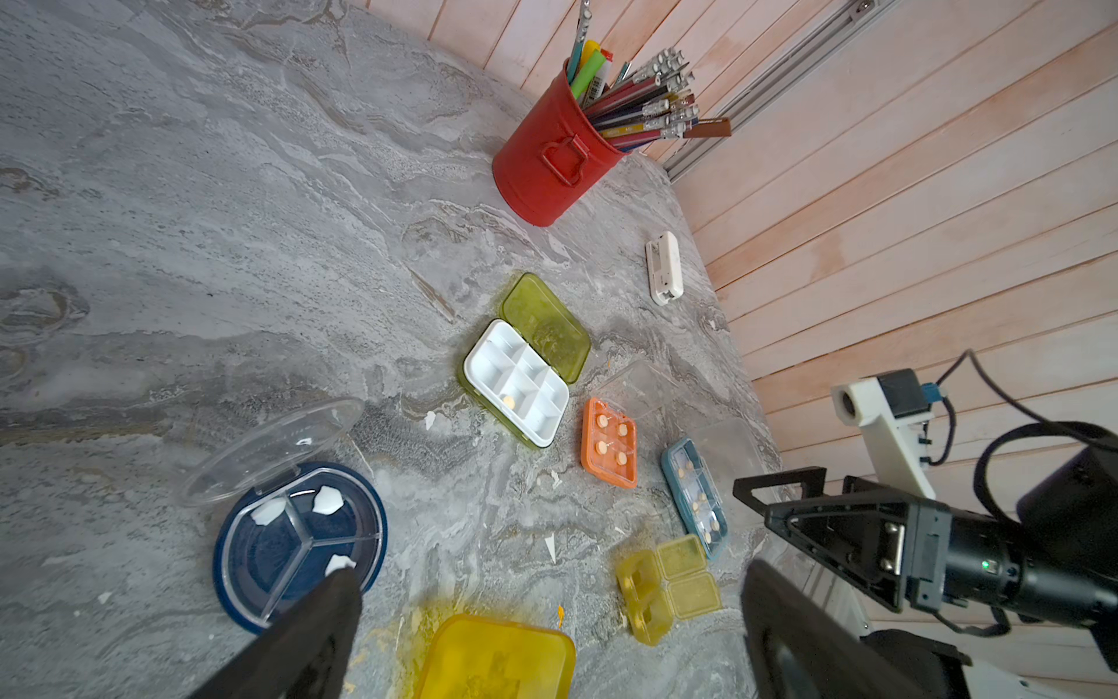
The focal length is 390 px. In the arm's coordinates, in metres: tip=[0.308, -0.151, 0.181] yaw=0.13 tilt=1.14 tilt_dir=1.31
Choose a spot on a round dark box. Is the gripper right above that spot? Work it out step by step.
Round dark box: at (300, 542)
Where the gripper would land: (349, 593)
Error right in the image ≈ -0.031 m
Error up in the image ≈ 0.019 m
Image right, in the arm's axes = (cos(yaw), sin(yaw)) = (cos(0.13), sin(0.13)) = (0.992, 0.130)
Image up, in the arm's axes = (-sin(yaw), cos(yaw)) = (-0.130, 0.992)
Move = error right · image right + error up · image up = -0.031 · (0.992, 0.130) + 0.019 · (-0.130, 0.992) = (-0.033, 0.015) m
New position = tip + move = (0.308, -0.151) + (-0.033, 0.015) = (0.275, -0.136) m
Length of the move = √((-0.033)² + 0.015²) = 0.036 m
Lined up (within 0.02 m)? 0.036 ≥ 0.02, so no
